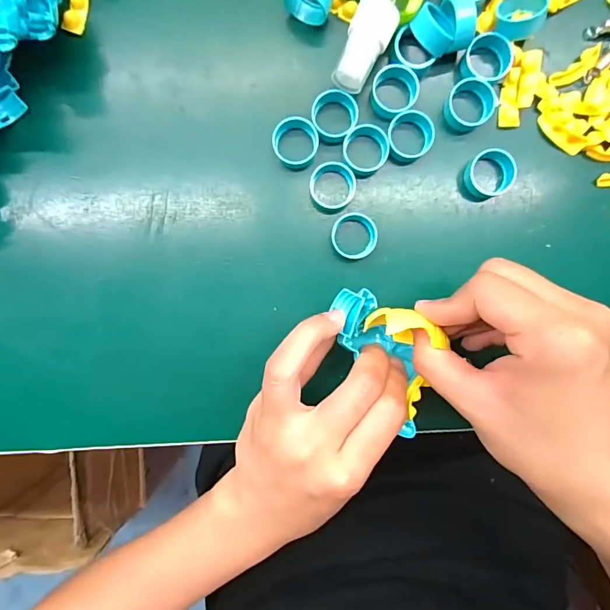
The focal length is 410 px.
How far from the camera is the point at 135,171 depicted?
0.24 meters

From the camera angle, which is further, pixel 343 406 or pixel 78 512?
pixel 78 512

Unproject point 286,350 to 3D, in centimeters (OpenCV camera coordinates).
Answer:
(-0.9, 2.2, 19.4)

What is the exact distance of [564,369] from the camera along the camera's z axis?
0.509 ft

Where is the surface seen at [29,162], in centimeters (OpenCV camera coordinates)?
(-16.2, -8.4, 24.0)

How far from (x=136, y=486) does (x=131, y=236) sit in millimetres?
609

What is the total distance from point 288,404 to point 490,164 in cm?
18.0

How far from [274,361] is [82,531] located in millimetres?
606

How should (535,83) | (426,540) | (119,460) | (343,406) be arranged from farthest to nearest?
1. (119,460)
2. (426,540)
3. (535,83)
4. (343,406)

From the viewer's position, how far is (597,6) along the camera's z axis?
23.3cm

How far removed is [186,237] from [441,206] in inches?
5.98

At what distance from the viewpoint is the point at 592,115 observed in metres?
0.23

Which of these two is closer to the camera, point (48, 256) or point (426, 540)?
point (48, 256)

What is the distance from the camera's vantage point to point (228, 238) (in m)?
0.24

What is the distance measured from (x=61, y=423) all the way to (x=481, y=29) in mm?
337

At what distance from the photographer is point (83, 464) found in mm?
620

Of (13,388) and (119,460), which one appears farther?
(119,460)

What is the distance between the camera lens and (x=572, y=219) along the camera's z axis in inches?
9.47

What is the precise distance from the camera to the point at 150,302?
245 mm

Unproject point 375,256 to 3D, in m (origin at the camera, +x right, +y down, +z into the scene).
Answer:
(0.042, -0.029, 0.241)

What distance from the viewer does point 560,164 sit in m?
0.24

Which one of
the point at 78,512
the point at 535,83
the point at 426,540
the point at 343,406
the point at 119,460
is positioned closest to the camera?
the point at 343,406

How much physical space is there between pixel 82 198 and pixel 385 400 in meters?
0.20
